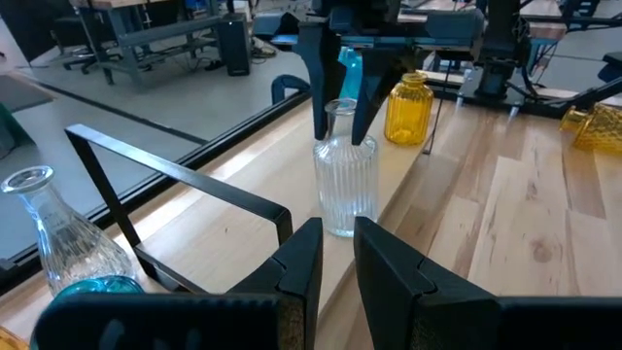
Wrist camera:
camera depth of the amber-yellow vase @ 411,96 (inches): 17
end effector lateral offset to the amber-yellow vase @ 411,96 (inches; use signs: + is right): 5
Fingers up or down in cam image for the amber-yellow vase @ 411,96: up
